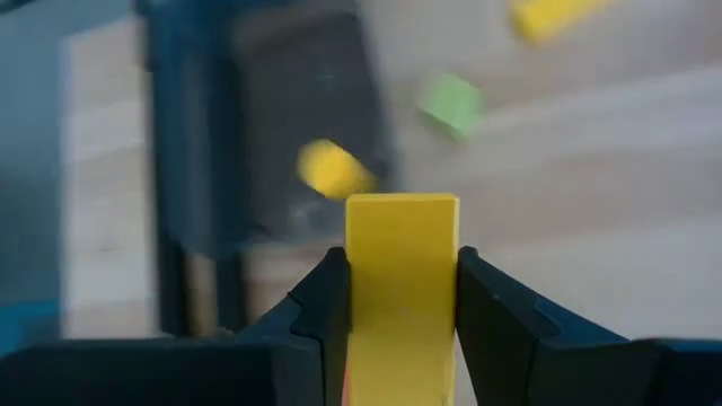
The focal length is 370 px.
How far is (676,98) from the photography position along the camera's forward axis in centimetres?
23.4

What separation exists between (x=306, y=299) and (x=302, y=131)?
24.0cm

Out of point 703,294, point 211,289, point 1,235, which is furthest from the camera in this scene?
point 1,235

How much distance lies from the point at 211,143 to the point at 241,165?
0.035 metres

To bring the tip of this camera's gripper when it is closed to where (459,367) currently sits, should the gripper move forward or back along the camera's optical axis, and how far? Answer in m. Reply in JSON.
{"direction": "forward", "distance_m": 0.133}

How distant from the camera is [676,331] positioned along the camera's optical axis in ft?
0.708

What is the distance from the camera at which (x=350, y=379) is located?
0.100m

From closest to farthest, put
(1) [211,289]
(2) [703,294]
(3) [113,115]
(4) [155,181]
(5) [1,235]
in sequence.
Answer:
(2) [703,294] < (1) [211,289] < (4) [155,181] < (3) [113,115] < (5) [1,235]

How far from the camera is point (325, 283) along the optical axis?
0.269ft

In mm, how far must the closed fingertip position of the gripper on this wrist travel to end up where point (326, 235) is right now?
173

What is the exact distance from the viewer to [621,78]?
244 mm

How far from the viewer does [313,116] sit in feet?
0.972

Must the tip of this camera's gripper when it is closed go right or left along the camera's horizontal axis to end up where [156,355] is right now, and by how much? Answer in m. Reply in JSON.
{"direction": "left", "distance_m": 0.030}

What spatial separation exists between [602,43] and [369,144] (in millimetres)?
177

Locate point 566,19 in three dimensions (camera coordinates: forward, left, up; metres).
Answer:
(0.251, -0.141, 0.130)

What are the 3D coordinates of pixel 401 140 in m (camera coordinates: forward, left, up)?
(0.275, -0.028, 0.050)

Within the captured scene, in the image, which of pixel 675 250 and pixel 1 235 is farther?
pixel 1 235

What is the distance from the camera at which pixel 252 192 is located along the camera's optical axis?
11.83 inches

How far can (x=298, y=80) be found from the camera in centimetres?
30.4

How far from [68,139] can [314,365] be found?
16.77 inches

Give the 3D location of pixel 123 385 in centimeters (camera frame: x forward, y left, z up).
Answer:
(3.6, 2.4, -1.8)

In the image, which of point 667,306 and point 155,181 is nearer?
point 667,306

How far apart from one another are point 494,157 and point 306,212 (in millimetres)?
146

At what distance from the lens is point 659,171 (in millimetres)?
230

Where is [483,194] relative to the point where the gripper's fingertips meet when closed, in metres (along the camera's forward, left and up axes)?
(0.145, -0.073, 0.028)

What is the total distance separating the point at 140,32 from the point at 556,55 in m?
0.351

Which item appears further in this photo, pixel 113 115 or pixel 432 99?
pixel 113 115
